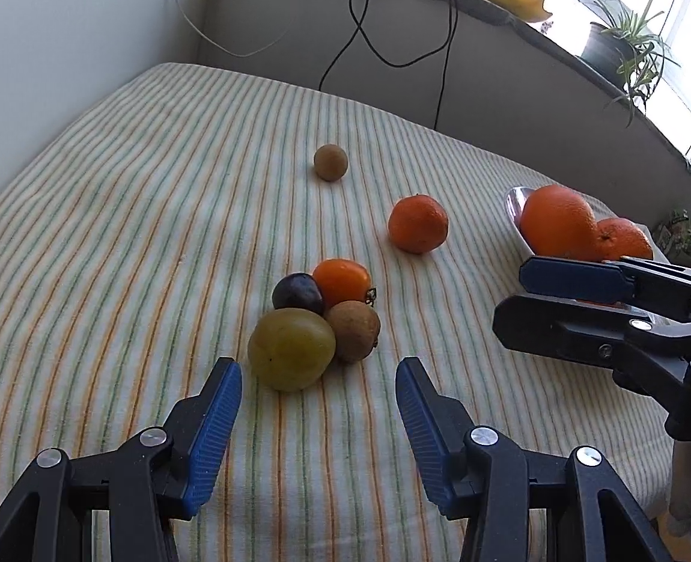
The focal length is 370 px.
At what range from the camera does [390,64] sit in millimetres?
507

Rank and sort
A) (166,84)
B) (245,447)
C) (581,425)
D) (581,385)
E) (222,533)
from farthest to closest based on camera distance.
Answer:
(166,84) → (581,385) → (581,425) → (245,447) → (222,533)

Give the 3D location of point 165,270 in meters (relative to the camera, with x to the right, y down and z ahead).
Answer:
(-0.083, -0.004, 0.155)

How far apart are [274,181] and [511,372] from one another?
7.22 inches

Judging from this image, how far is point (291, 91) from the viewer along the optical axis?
0.342 meters

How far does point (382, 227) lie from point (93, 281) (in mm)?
173

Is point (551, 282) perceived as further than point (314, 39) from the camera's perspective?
No

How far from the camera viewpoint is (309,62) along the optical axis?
49.3 cm

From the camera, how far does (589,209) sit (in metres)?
0.231

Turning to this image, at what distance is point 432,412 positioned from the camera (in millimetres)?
87

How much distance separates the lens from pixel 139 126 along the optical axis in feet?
0.730

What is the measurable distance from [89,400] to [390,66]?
0.576m

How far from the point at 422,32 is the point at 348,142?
328 millimetres

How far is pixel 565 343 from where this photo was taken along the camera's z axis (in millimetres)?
95

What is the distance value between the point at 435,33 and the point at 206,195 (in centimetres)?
47.8

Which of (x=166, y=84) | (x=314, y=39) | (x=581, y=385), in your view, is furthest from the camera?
(x=314, y=39)

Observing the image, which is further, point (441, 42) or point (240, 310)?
point (441, 42)

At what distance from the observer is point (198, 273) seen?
16.1cm

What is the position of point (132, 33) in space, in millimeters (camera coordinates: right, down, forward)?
(-201, -239, 251)

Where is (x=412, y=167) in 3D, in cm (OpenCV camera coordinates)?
(5.8, -9.6, 30.1)

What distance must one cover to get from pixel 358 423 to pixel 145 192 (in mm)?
164

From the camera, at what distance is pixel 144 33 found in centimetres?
27.4

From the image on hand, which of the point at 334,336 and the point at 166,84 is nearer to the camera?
the point at 334,336
